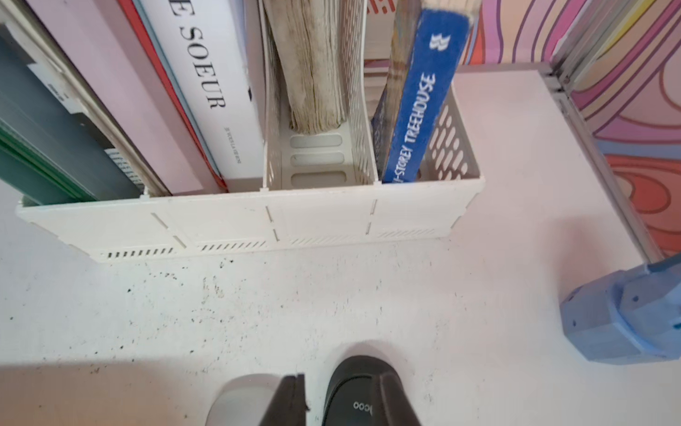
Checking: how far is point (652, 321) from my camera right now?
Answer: 7.9 inches
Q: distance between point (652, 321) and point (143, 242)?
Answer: 15.0 inches
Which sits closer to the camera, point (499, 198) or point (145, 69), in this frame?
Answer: Point (145, 69)
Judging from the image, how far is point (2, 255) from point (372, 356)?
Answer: 13.5 inches
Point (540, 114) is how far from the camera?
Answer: 15.8 inches
